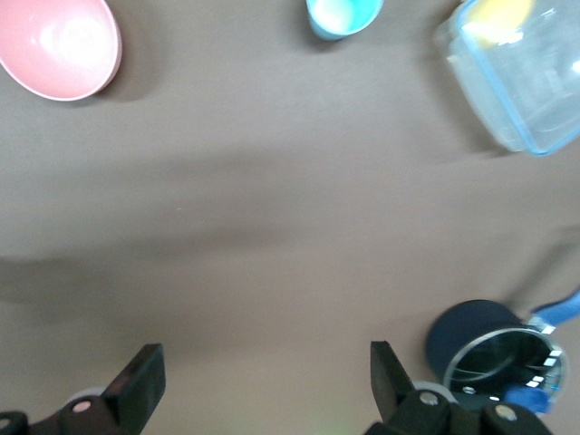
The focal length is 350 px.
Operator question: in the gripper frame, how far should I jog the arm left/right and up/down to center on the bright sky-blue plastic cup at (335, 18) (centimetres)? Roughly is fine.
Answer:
right 7, up 27
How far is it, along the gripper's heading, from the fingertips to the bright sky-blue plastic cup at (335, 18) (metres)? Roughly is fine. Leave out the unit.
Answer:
0.30
